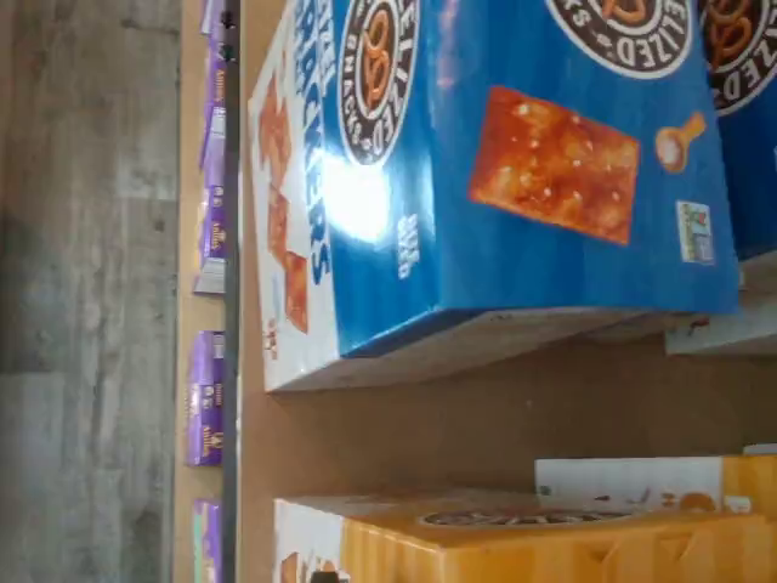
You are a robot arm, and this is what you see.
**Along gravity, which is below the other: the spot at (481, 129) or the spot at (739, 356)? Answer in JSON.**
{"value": "spot at (739, 356)"}

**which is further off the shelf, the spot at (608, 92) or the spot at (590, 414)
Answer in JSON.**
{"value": "spot at (608, 92)"}

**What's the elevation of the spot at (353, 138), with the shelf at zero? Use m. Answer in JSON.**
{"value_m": 0.158}

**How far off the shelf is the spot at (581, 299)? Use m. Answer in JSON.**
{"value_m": 0.216}

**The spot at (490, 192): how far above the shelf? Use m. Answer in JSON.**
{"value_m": 0.214}

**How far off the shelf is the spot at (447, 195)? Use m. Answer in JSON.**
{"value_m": 0.211}

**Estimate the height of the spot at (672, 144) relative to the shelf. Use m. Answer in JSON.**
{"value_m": 0.216}

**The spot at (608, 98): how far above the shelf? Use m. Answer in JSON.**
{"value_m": 0.217}

